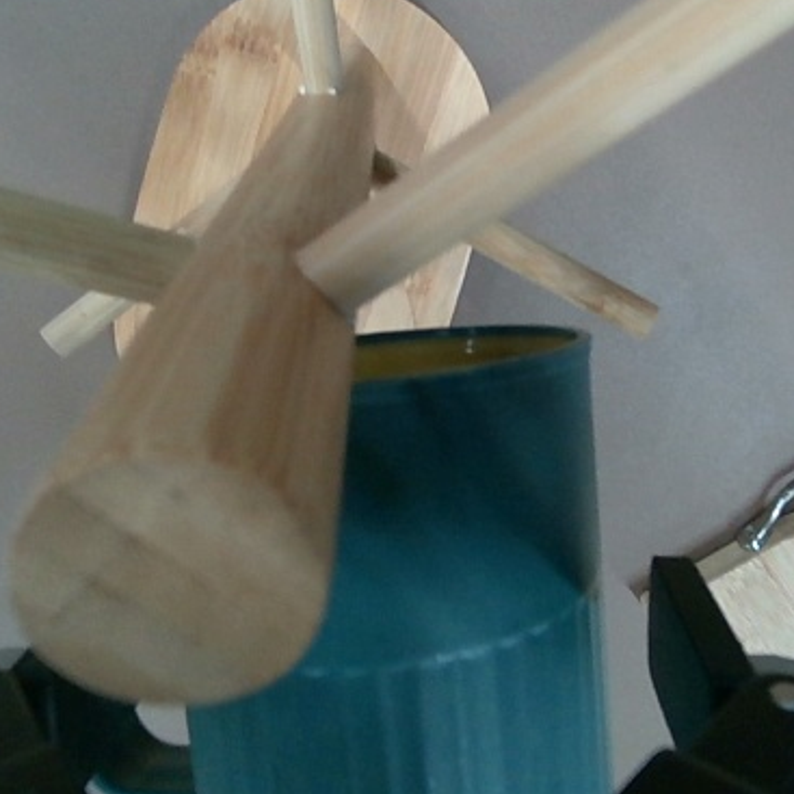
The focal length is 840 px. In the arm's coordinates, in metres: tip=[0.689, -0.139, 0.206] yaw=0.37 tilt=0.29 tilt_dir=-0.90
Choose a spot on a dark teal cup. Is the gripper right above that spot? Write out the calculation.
Dark teal cup: pixel (446, 680)
Spot straight below the gripper: (388, 260)
Offset right in the picture ≈ 0.005 m
Offset up in the picture ≈ 0.022 m (measured in the arm's xy plane; from this camera angle, the point appears below the landing spot)
Picture right, in the arm's axes = (cos(yaw), sin(yaw)) = (cos(0.37), sin(0.37)) = (0.932, 0.362)
Picture up, in the arm's axes = (-sin(yaw), cos(yaw)) = (-0.362, 0.932)
Move = offset right × picture right + offset up × picture up = 0.005 × (0.932, 0.362) + 0.022 × (-0.362, 0.932) = (-0.003, 0.022) m
Target = tip + move = (0.689, -0.139) + (-0.003, 0.022) = (0.686, -0.117) m
Length of the move = √((-0.003)² + 0.022²) = 0.022 m
Lined up (within 0.02 m)? 0.022 ≥ 0.02, so no
